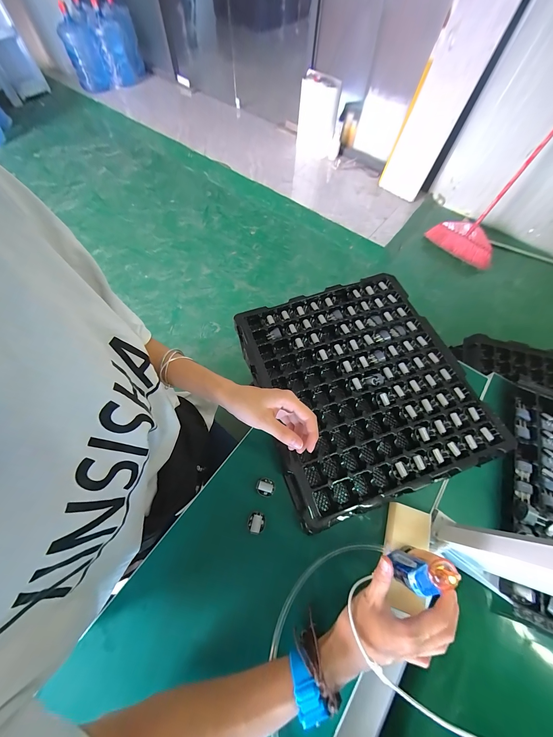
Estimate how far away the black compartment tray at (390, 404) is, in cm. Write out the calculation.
Edges: (327, 289), (412, 492)
True span ≈ 38.7 cm
Span in the image = √((412 − 327)² + (492 − 289)²) = 220 px
Focal length ≈ 260 px
Distance = focal length × true span / span in the image = 260 × 38.7 / 220 = 45.7 cm
